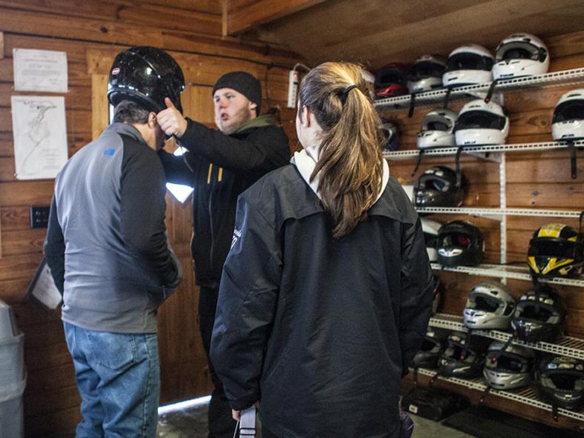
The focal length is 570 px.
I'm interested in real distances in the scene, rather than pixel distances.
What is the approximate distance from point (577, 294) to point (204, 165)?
2.35 m

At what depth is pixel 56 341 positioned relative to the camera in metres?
3.37

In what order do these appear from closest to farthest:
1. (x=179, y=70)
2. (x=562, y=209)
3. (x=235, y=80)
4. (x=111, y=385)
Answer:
(x=111, y=385)
(x=179, y=70)
(x=235, y=80)
(x=562, y=209)

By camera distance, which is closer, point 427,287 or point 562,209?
point 427,287

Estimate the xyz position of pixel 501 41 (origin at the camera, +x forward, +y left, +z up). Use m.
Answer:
(3.55, -1.30, 1.10)

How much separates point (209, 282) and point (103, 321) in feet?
2.30

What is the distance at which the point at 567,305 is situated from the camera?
348 centimetres

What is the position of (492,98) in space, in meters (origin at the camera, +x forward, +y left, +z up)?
(3.70, -1.30, 0.78)

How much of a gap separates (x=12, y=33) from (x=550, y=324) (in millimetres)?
3397

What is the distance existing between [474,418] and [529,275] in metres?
0.97

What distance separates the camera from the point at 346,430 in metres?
1.47

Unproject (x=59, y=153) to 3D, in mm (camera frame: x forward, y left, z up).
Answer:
(3335, 1355, 384)

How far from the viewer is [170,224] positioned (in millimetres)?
3794

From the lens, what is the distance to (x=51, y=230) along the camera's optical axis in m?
2.26

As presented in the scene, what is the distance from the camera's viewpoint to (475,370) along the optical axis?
11.7ft

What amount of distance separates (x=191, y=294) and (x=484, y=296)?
191 cm

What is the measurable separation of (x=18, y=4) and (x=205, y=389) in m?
2.67

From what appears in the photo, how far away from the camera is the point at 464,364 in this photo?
3571 mm

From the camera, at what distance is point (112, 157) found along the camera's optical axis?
1.99 meters

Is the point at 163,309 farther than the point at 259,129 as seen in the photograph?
Yes

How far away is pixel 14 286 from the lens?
324cm

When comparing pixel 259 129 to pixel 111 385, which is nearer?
pixel 111 385

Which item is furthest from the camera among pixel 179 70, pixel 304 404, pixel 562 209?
pixel 562 209
